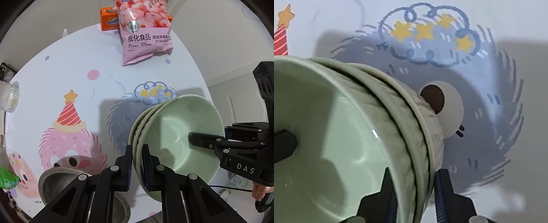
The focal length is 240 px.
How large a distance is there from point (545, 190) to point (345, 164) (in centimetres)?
14.8

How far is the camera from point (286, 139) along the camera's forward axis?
137mm

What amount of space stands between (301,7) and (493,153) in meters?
0.233

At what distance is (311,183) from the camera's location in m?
0.150

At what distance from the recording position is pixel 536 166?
16.3cm

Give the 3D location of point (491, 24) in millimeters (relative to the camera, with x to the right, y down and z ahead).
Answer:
(59, -64, 165)

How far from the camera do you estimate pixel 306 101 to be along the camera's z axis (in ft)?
0.447

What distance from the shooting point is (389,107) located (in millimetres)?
99

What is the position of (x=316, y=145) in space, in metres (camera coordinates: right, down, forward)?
(-0.061, 0.022, 0.147)

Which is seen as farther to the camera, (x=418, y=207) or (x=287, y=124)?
(x=287, y=124)

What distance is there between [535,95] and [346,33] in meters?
0.165

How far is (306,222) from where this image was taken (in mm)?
139

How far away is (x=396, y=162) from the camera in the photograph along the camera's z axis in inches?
3.38

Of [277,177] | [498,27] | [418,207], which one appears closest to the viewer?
[418,207]

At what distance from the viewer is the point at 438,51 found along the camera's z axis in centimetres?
18.1

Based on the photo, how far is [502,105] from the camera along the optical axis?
16.8cm

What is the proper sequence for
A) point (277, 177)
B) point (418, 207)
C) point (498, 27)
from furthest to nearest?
point (498, 27) → point (277, 177) → point (418, 207)

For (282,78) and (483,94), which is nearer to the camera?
(282,78)

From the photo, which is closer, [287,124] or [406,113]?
[406,113]

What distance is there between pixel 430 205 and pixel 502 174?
0.065 m

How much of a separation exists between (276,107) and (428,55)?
0.377 ft

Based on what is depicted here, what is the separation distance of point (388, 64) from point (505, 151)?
0.114 meters

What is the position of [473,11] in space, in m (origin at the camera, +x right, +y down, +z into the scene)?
(0.047, -0.075, 0.168)
